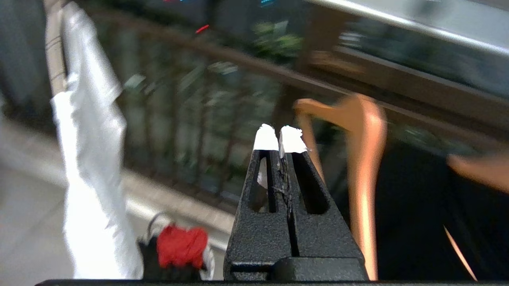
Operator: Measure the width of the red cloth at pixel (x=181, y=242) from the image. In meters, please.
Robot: 0.199 m
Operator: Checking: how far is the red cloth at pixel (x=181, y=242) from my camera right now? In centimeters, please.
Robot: 109.2 cm
